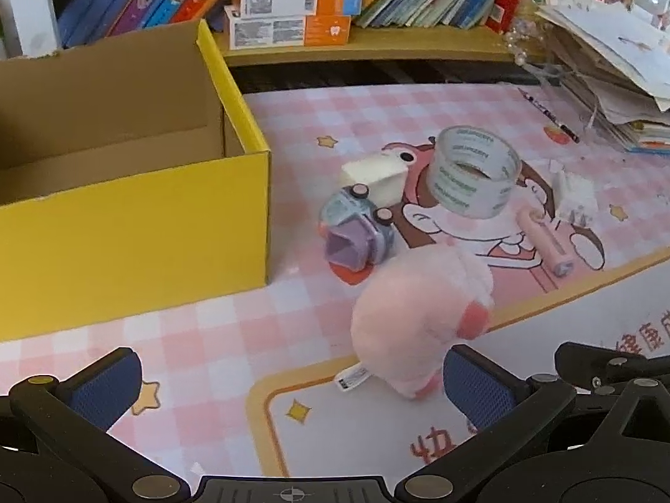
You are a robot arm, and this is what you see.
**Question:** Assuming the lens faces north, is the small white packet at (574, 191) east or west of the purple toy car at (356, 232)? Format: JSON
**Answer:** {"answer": "east"}

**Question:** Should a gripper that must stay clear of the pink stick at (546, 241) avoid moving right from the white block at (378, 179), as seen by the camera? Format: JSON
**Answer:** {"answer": "yes"}

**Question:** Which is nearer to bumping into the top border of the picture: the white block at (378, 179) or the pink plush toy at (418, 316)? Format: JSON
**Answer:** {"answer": "the white block"}

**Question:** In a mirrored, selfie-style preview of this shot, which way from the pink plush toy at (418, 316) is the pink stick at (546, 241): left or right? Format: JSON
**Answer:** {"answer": "left"}

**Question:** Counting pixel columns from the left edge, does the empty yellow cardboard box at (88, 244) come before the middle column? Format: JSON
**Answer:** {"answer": "yes"}

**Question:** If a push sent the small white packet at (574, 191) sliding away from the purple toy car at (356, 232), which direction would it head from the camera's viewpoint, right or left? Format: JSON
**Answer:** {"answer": "right"}

